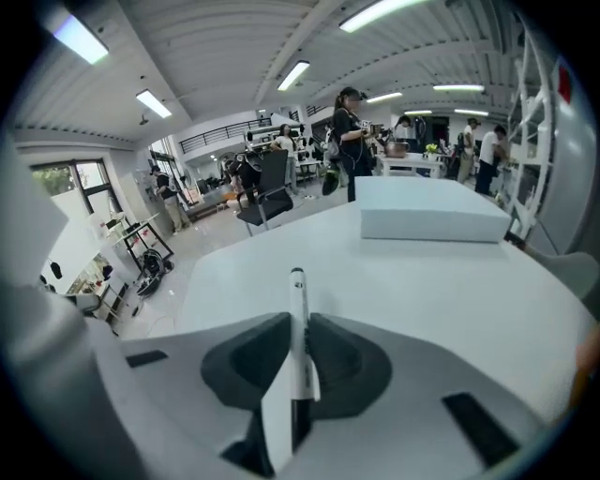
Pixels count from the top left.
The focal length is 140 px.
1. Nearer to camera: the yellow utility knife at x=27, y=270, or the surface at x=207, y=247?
I can't spot any yellow utility knife.
2. Point to a marker pen, then give the depth in meters.
x=298, y=314, 0.10 m
3. Estimate the camera's range to the surface at x=169, y=246. In meters, please.
2.38 m.
4. What depth does the camera see the surface at x=376, y=286 at? In meters, please.
0.17 m.
